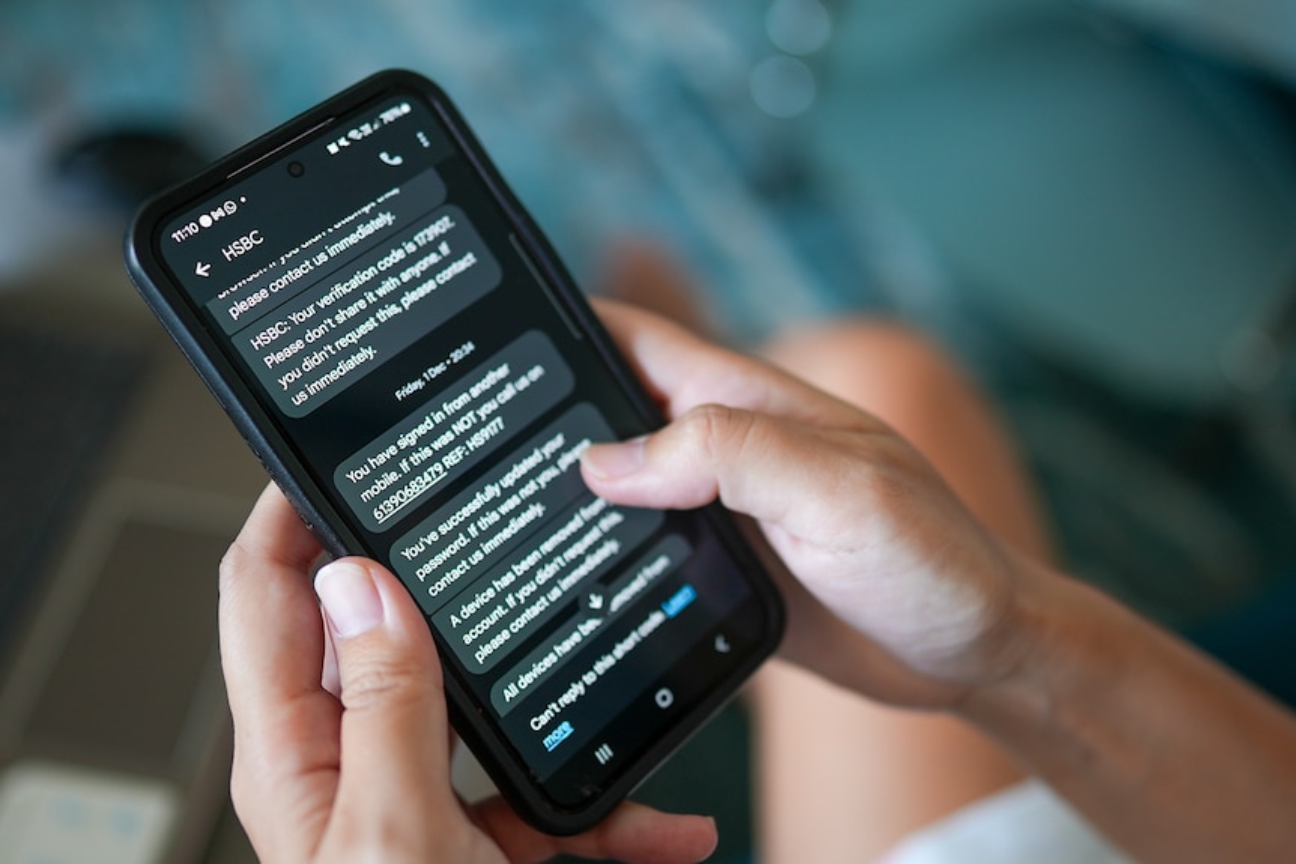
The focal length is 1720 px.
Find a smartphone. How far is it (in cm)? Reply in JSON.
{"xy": [457, 438], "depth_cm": 33.5}
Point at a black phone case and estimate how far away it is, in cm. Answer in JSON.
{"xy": [336, 520], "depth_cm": 31.8}
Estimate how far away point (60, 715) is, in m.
0.336
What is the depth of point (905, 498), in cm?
36.3
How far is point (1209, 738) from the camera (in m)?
0.416
